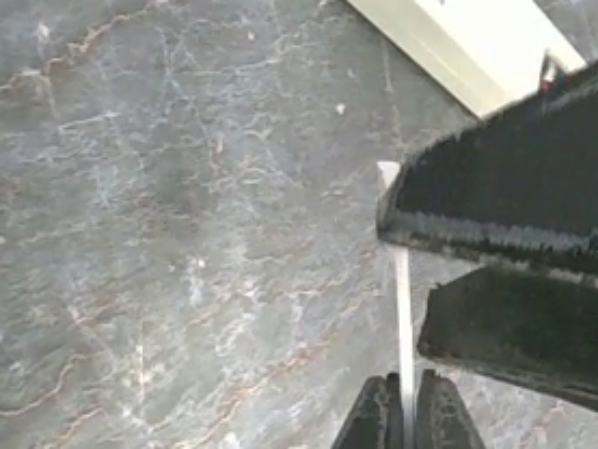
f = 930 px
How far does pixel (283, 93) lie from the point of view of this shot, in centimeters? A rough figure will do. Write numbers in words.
Twenty-three centimetres.
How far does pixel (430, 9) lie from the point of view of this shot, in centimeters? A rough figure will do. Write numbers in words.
Twenty-five centimetres.
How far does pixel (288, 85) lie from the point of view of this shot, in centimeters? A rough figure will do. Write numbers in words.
Twenty-four centimetres.
